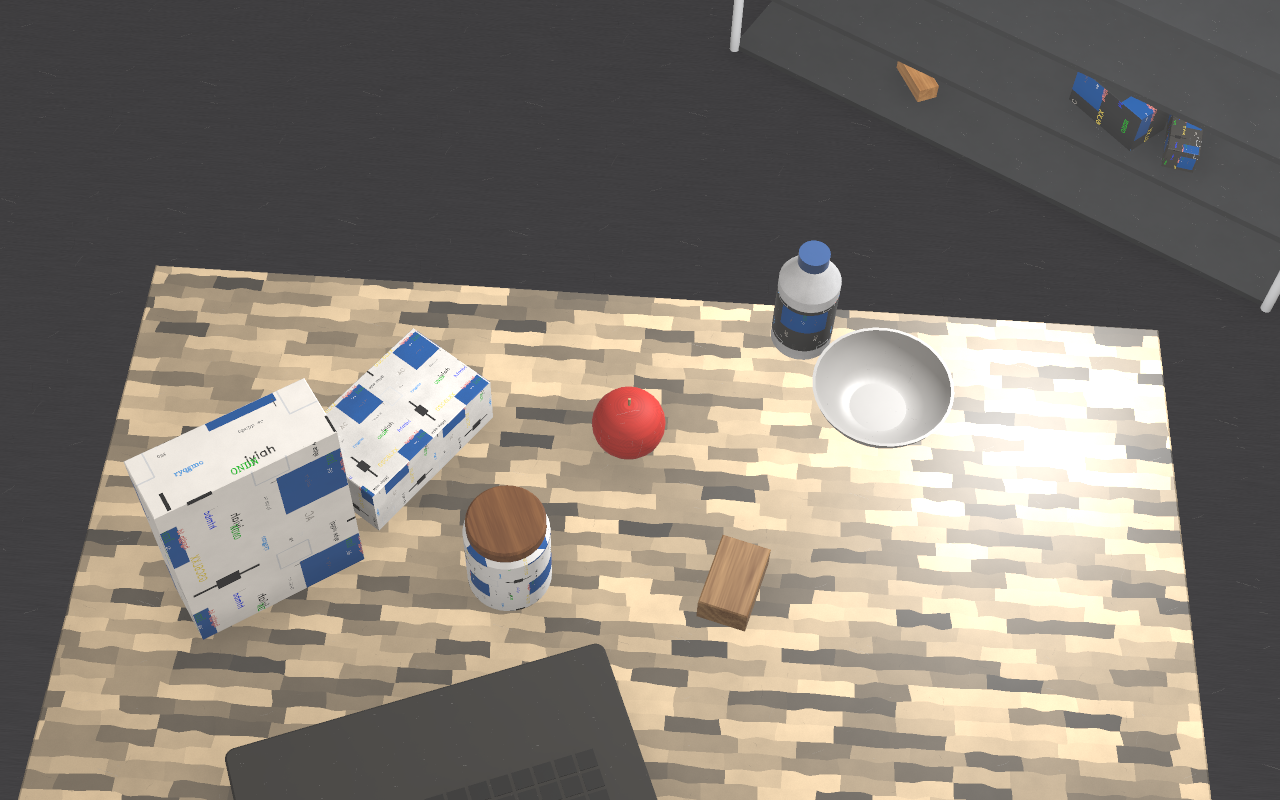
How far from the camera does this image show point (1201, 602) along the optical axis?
2.353 metres

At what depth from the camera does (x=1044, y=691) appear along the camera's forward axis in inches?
63.89

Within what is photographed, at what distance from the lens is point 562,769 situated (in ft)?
5.114

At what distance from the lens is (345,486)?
1.563 m

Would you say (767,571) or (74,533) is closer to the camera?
(767,571)

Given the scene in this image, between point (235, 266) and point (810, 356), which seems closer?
point (810, 356)

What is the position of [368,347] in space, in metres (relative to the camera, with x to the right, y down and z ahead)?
(-0.268, -0.052, 1.806)

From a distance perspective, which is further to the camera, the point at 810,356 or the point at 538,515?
the point at 810,356

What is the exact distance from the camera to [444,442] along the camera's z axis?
1.704m

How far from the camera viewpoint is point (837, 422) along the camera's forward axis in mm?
1753

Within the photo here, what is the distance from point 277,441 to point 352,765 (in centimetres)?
29.1

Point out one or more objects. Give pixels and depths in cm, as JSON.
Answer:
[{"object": "bottle", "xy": [806, 302], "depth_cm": 173.2}]

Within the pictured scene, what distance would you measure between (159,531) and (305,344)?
38.4 cm

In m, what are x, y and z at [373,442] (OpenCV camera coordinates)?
(-0.244, 0.039, 1.672)

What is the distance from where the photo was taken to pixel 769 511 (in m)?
1.716

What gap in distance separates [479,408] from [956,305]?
42.22 inches

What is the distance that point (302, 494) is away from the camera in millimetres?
1536

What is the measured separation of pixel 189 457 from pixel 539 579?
1.087 ft
